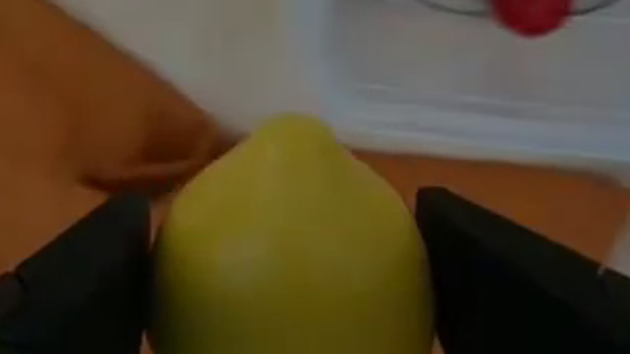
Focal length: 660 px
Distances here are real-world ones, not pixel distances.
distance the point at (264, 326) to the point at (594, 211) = 21.4 cm.
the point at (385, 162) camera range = 25.2 cm.
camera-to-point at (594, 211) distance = 26.9 cm.
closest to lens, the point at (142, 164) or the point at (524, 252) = The point at (524, 252).
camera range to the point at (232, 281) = 8.7 cm.
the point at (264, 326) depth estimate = 8.6 cm.
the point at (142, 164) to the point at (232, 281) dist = 15.9 cm.
